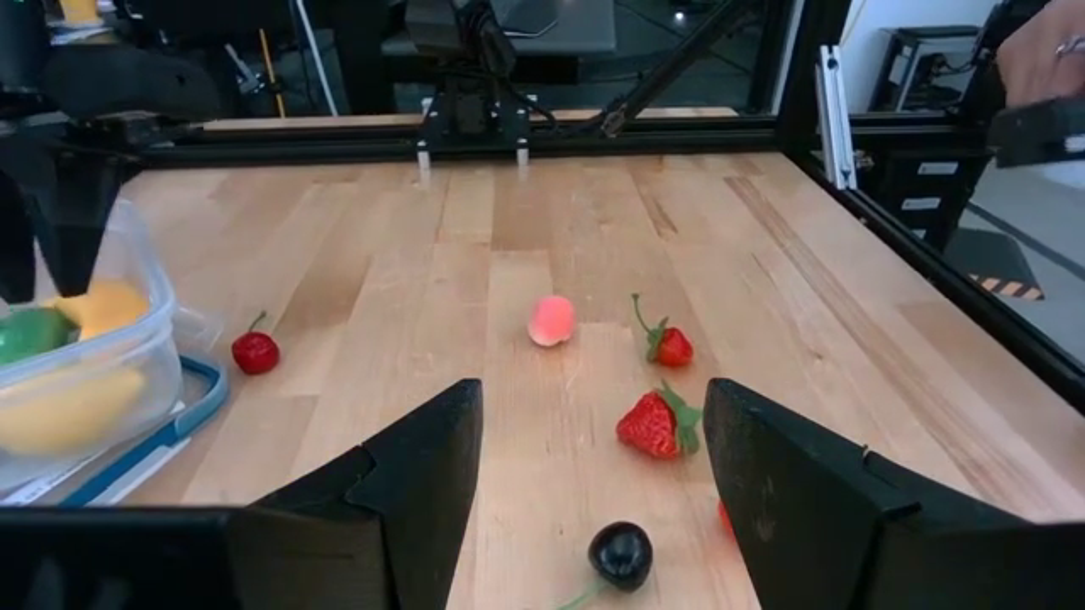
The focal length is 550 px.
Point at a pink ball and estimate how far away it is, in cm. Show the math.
Location: (551, 319)
Endpoints: (550, 295), (550, 346)
Apparent span = 346 - 295 = 51 px
Real span ≈ 3.2 cm
Distance = focal length × real span / apparent span = 550 × 3.2 / 51 = 34.5 cm
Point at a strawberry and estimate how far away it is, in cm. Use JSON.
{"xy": [650, 422], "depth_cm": 26.9}
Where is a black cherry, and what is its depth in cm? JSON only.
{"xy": [619, 554], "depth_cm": 21.3}
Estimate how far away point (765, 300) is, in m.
0.387
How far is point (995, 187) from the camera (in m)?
2.520
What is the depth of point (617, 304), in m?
0.385
